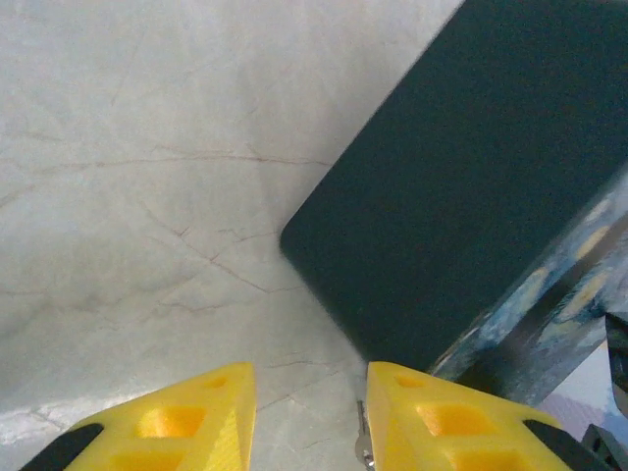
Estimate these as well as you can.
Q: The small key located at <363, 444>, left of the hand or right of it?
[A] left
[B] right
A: B
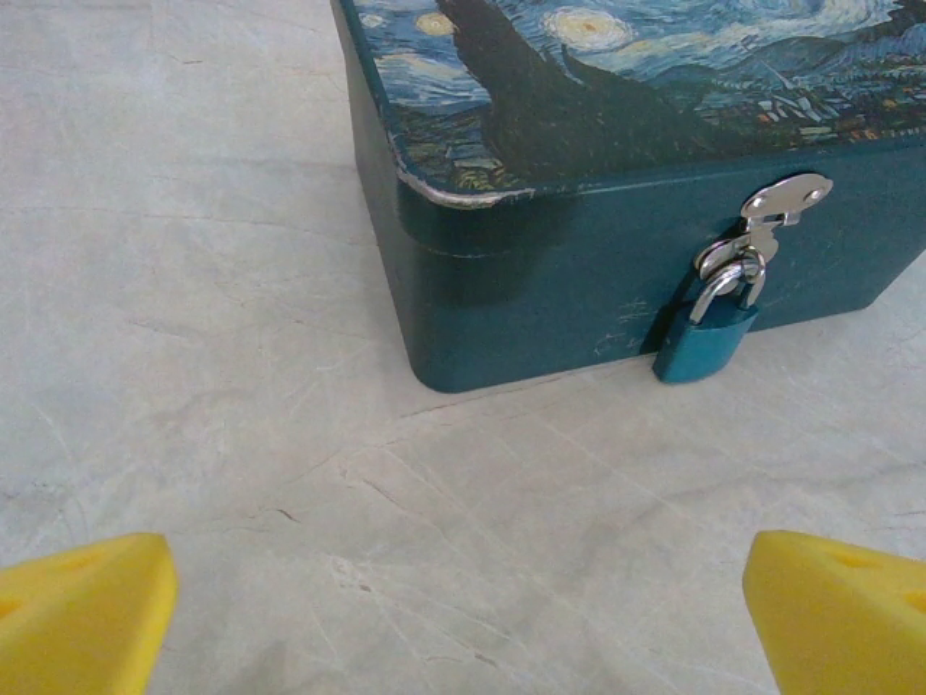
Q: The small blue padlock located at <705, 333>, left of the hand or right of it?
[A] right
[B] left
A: A
